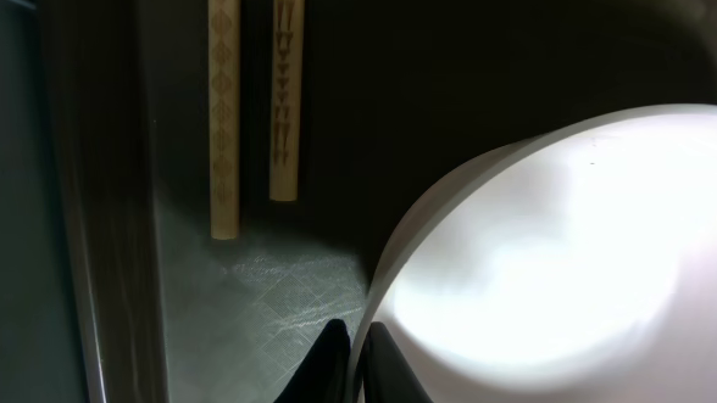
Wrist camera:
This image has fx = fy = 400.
> Find the depth of pixel x=610, y=222. Tell me briefly.
The z-distance from the camera to pixel x=610, y=222 is 11.0 cm.
> I'd like the distance from the camera to pixel x=401, y=194. Tell me briefly.
From the lens, pixel x=401, y=194 is about 11.4 cm away.
> Quick one: depth of pixel x=151, y=51? Tell me briefly.
Relative to the camera, pixel x=151, y=51 sits at a depth of 9.8 cm.
> Along the viewing direction, how far away is pixel x=485, y=212? Tell me briefly.
In camera coordinates, pixel x=485, y=212 has a depth of 10.8 cm.
